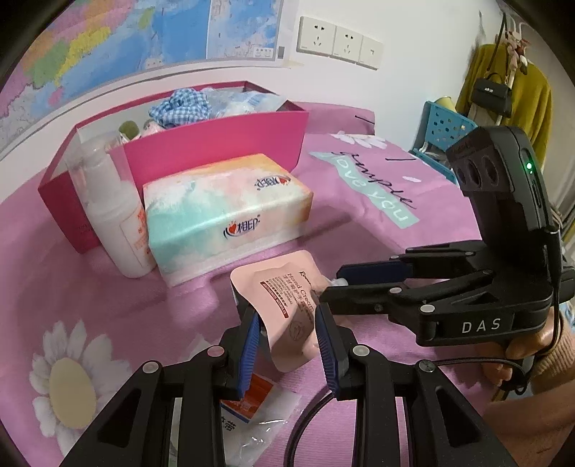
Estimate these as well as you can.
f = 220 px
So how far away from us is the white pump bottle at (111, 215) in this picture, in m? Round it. About 0.11 m.
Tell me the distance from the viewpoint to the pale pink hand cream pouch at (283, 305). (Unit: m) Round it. 0.12 m or so.
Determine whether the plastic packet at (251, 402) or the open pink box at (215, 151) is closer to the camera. The plastic packet is the nearer one.
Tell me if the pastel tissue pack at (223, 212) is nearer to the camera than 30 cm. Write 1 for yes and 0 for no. 1
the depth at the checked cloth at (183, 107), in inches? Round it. About 6 in.
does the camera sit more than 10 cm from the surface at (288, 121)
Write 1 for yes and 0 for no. 1
